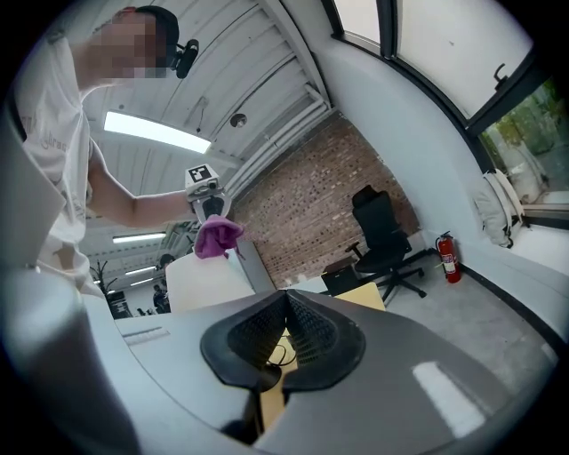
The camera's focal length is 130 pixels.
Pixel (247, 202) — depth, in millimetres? 2688 mm
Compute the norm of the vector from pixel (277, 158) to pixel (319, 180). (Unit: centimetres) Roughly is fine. 90 cm
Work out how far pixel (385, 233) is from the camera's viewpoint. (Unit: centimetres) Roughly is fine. 129 cm
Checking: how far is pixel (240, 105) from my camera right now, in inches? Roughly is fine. 55 in
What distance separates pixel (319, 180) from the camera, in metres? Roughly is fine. 1.98 m
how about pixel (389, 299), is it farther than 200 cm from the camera no
